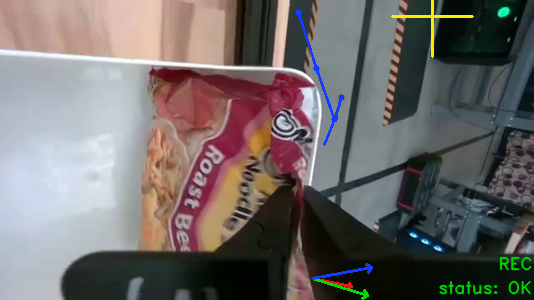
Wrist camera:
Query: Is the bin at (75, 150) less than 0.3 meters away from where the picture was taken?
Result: Yes.
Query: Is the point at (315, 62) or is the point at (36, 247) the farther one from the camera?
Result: The point at (315, 62).
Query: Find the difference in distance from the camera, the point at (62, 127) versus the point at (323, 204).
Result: Roughly 0.055 meters.
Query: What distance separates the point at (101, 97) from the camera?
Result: Roughly 0.146 meters.
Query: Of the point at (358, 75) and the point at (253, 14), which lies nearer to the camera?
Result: The point at (253, 14).
